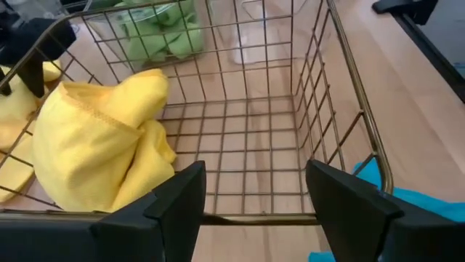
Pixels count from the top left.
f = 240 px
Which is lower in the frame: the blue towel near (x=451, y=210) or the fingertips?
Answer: The blue towel near (x=451, y=210).
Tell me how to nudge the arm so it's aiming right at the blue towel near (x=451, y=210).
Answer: Right by 155 millimetres / down by 60 millimetres.
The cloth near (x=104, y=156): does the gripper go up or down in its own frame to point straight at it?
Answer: Down.
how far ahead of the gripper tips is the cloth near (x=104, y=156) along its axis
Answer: 85 millimetres.
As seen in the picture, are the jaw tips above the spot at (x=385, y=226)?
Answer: Yes.
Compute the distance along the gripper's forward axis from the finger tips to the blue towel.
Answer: 51 millimetres.
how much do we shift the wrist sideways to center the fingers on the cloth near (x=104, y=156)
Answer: Left by 122 millimetres.
